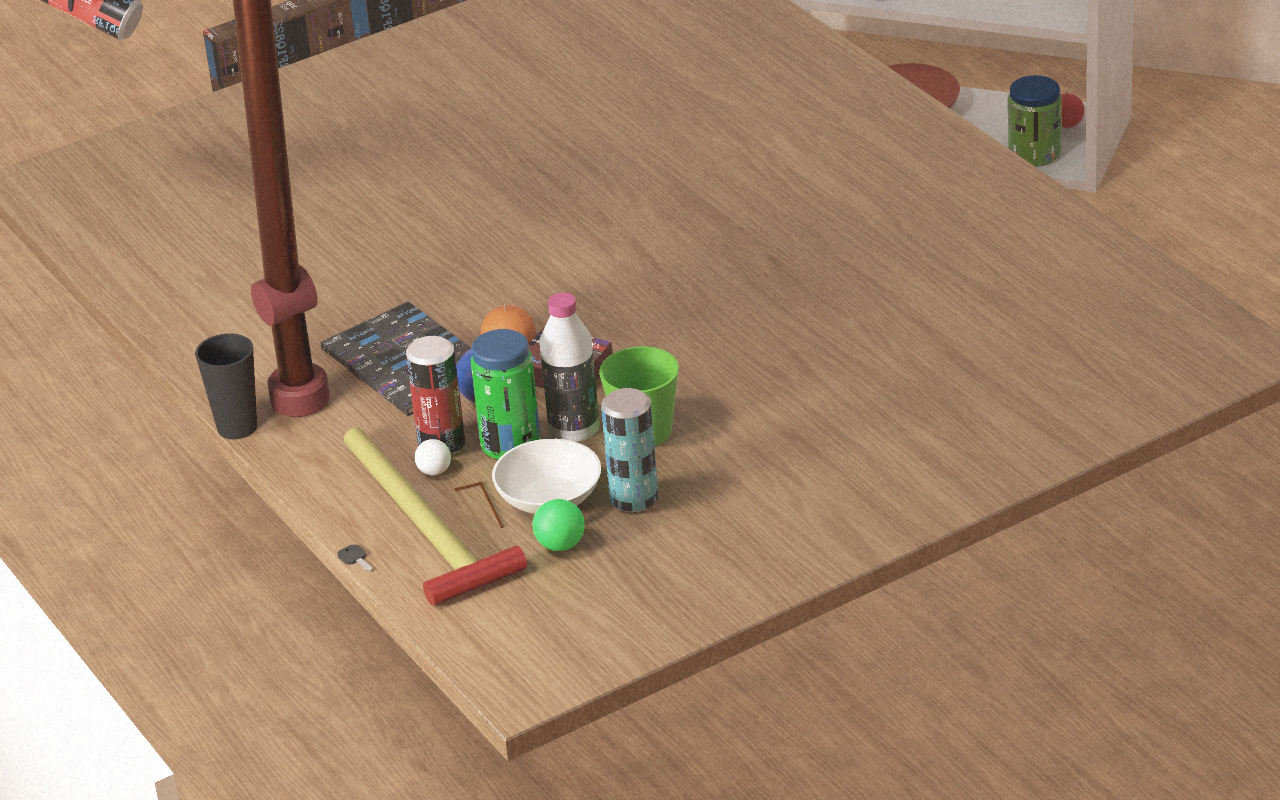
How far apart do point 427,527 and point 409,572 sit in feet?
0.186

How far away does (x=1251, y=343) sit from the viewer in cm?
386.5

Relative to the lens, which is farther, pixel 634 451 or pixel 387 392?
pixel 387 392

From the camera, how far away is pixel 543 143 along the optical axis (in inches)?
170.06

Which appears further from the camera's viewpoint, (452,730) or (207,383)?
(452,730)

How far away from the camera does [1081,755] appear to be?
4508 mm

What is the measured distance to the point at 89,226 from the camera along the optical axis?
423.2 centimetres

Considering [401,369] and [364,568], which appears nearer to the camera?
[364,568]

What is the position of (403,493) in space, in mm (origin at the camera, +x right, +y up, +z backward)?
(-257, -101, -3704)

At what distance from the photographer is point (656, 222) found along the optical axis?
4.153m

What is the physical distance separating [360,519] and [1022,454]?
0.725 metres

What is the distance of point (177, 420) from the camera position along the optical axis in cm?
526.3

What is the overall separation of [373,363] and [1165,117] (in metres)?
2.249

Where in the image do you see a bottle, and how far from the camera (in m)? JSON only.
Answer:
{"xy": [568, 372], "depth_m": 3.744}

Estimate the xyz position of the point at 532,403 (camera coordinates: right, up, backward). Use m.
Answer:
(-0.118, -0.004, -3.749)

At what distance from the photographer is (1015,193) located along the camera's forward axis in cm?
415.1

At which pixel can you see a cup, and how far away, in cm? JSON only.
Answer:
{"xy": [646, 378], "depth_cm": 380.6}

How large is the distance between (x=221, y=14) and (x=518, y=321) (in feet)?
8.371

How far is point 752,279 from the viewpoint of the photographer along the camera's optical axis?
4.038 meters
